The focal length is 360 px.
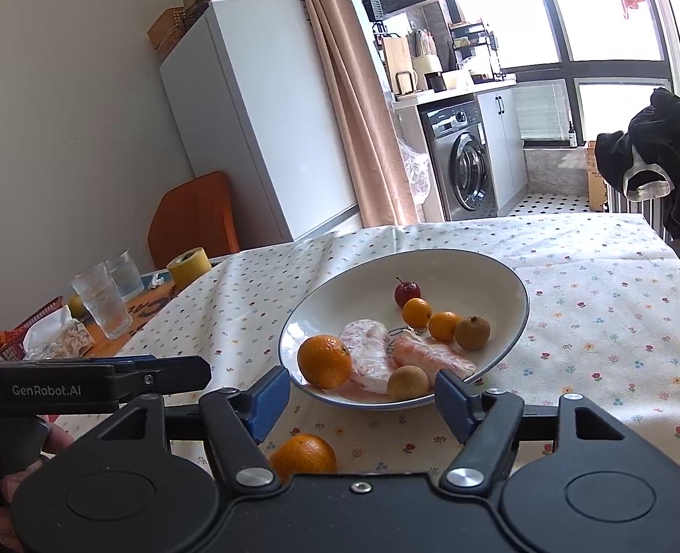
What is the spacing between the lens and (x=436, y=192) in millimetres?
1601

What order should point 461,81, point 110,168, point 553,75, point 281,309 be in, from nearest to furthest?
point 281,309, point 110,168, point 461,81, point 553,75

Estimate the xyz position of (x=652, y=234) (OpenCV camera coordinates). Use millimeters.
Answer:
(373, -54, 306)

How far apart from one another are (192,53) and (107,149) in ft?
1.605

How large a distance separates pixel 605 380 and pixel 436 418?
0.122 m

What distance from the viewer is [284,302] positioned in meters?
0.434

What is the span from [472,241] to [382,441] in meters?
0.298

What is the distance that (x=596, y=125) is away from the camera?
191.2cm

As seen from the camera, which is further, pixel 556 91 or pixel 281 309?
pixel 556 91

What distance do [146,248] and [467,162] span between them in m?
1.598

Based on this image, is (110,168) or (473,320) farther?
(110,168)

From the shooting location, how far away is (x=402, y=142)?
1.475 meters

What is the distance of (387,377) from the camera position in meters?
0.244

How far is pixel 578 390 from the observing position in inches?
7.45

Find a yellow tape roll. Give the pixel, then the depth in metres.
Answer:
(187, 267), 0.598 metres

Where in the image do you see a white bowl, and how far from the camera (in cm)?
(503, 277), 27.7 cm

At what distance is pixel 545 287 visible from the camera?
0.976 feet

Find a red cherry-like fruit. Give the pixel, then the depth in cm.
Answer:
(406,293), 32.6 cm

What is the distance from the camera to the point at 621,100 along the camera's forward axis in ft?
5.477

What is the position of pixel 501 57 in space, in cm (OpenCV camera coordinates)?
(118.8, -166.5, 213.2)
